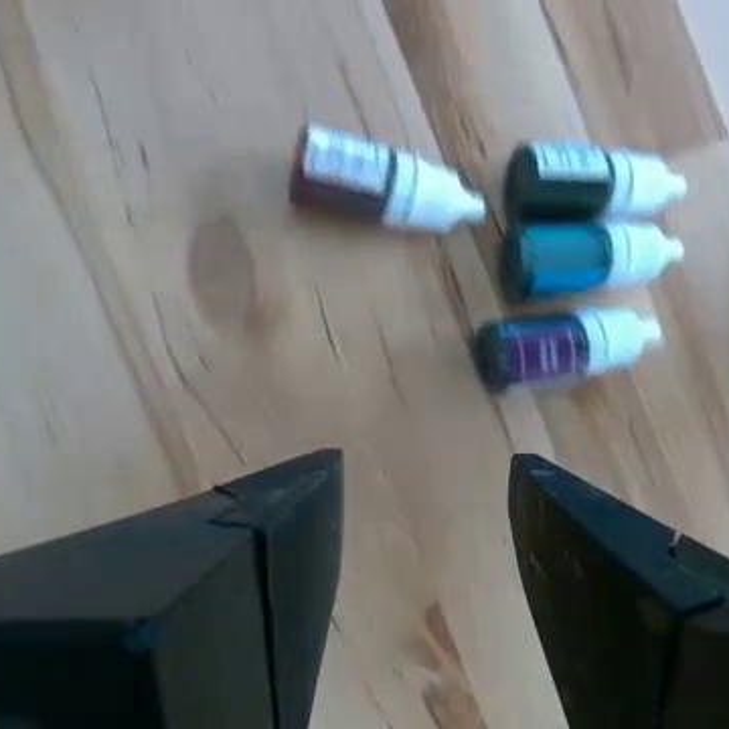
Input: How much distance separates the camera from the small food coloring bottle at (574, 181)? Tell me briefly.
Output: Looks like 16.4 centimeters.
Input: How wide must the gripper open to fit around the small food coloring bottle at (574, 181)? Answer in a sentence.
Output: It's about 1.8 centimeters across.
